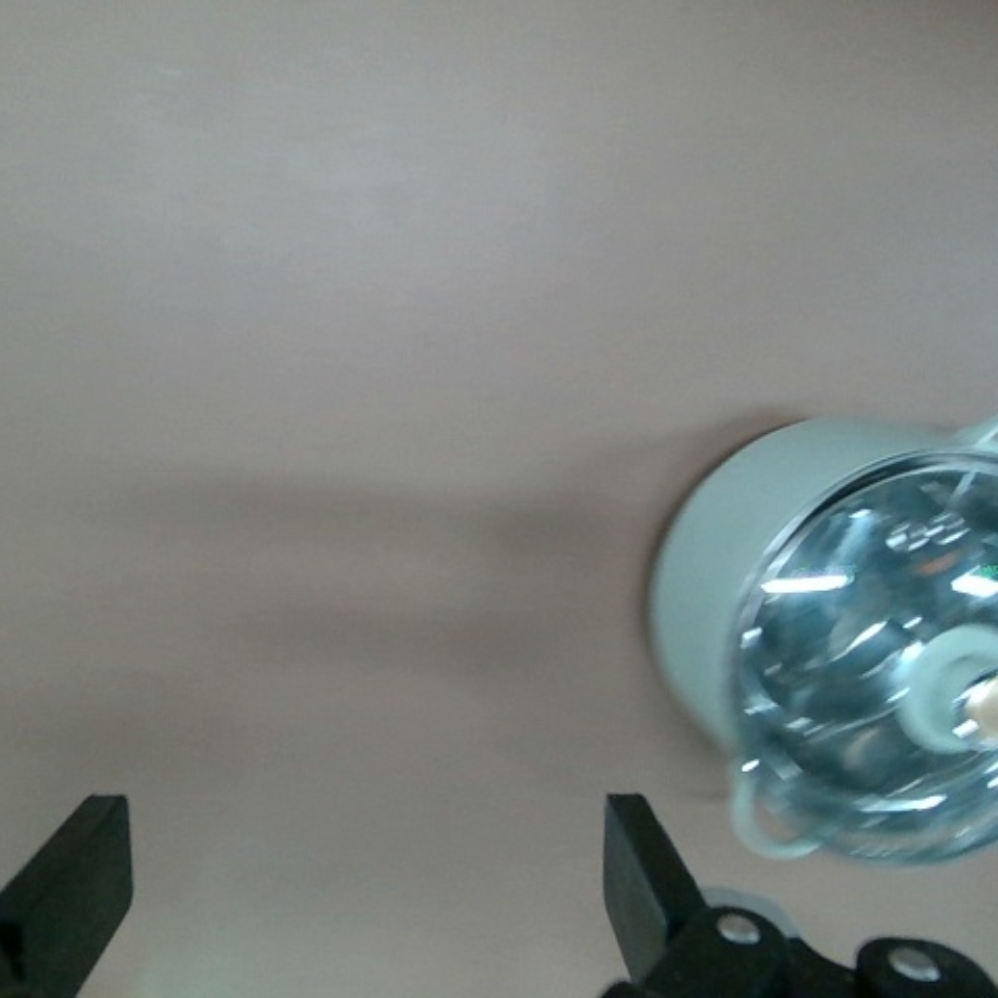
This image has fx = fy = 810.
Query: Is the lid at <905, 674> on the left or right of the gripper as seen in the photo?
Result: right
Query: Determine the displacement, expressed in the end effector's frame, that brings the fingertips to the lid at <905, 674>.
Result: right by 0.273 m, then down by 0.052 m, then forward by 0.266 m
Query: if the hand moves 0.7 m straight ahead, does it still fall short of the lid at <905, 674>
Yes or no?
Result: no
